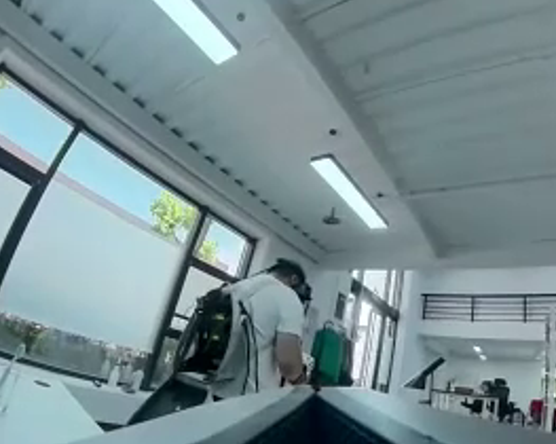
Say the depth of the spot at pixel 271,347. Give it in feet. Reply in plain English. I'd say 4.2 ft.
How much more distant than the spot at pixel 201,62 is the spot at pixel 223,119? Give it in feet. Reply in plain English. 1.8 ft behind.
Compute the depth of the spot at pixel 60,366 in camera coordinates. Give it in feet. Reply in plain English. Around 7.9 ft.
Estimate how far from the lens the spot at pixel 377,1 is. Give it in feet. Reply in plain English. Approximately 4.8 ft.
